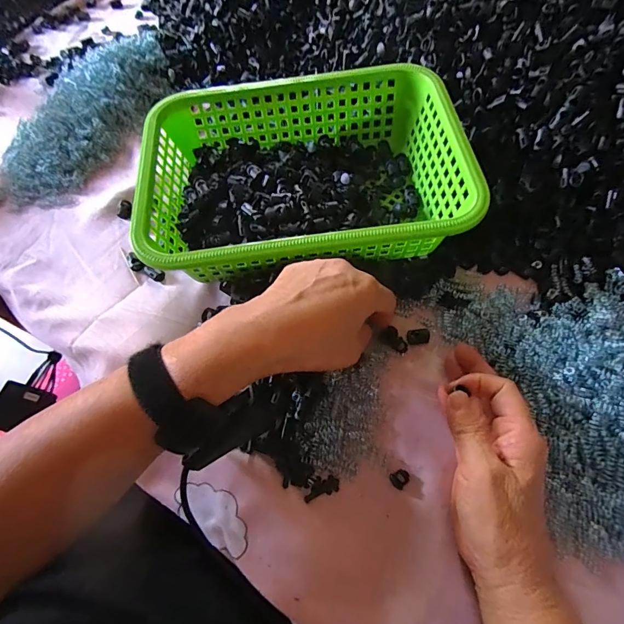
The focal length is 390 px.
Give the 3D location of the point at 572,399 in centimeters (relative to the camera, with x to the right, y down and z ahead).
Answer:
(20.3, 6.8, 30.5)

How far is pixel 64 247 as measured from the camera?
431mm

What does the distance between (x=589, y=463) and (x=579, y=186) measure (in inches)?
9.47

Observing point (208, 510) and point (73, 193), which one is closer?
point (208, 510)

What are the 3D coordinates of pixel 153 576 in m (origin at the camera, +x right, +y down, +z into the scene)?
(-0.125, 0.209, 0.309)

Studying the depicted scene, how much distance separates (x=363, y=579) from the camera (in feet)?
0.866

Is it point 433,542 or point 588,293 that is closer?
point 433,542

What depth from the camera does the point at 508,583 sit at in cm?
22.5

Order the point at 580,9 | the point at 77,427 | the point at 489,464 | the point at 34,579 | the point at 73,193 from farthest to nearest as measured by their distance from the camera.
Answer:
the point at 73,193 → the point at 580,9 → the point at 34,579 → the point at 489,464 → the point at 77,427

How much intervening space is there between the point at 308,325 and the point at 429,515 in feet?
0.575

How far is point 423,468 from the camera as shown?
30.9cm

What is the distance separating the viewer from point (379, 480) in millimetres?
309

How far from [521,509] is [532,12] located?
0.434 meters

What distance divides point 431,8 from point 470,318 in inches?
13.04

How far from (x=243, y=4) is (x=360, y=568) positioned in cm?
65.5

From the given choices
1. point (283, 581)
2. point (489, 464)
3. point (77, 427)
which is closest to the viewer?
point (77, 427)

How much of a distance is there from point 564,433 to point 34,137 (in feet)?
2.120

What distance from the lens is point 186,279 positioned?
1.314 ft

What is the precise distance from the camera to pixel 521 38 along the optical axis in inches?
14.71

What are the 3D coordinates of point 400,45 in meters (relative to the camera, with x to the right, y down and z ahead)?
(0.097, -0.290, 0.425)

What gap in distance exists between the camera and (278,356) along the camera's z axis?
0.241 metres

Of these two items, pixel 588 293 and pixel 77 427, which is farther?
pixel 588 293

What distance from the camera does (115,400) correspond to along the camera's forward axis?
221 mm
